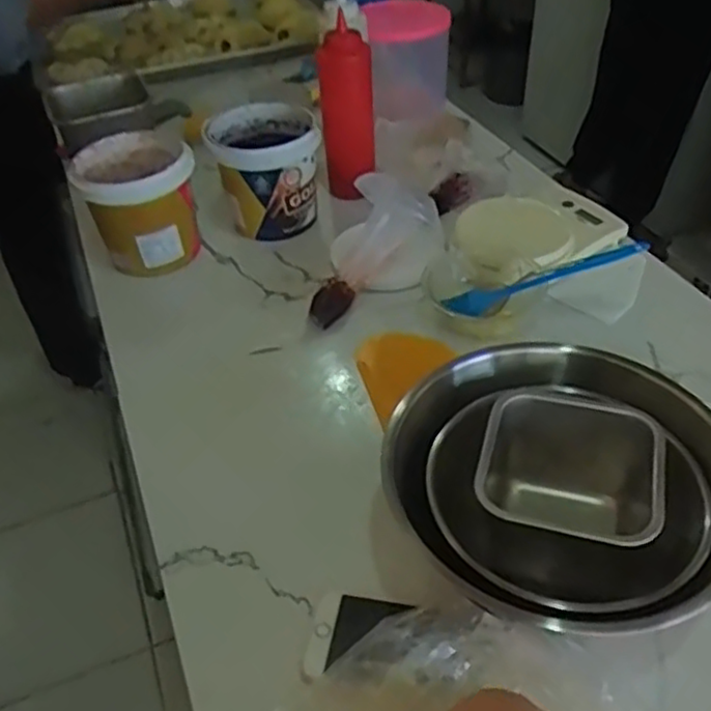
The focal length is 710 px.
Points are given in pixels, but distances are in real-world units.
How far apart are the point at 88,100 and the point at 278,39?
455 millimetres

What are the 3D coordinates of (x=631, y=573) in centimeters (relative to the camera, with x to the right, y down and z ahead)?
(18.7, 14.7, 48.2)

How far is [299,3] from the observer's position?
1.435 metres

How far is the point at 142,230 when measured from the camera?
785mm

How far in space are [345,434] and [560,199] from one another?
38.5 centimetres

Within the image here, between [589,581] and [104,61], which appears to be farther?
[104,61]

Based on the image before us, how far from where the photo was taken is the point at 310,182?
0.838m

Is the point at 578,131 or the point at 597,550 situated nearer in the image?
the point at 597,550

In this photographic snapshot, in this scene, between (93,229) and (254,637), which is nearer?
(254,637)

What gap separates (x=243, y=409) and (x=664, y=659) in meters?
0.436

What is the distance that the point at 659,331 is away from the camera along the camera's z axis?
2.345 feet

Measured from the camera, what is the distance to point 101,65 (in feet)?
3.954

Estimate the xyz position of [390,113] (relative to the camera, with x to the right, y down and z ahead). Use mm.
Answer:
(49, -344, 1016)

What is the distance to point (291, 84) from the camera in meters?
1.178

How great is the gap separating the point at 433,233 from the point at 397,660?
18.33 inches

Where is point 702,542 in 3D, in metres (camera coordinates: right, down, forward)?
(0.225, 0.121, 0.463)

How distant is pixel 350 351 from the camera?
0.728 meters

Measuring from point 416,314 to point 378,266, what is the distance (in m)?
0.078

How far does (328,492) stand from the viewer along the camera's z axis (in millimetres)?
702

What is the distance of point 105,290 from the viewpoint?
33.76 inches

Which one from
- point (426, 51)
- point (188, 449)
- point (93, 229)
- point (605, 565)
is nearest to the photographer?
point (605, 565)

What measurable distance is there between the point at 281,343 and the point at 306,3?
3.282ft

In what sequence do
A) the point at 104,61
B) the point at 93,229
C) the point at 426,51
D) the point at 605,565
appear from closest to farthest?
1. the point at 605,565
2. the point at 93,229
3. the point at 426,51
4. the point at 104,61
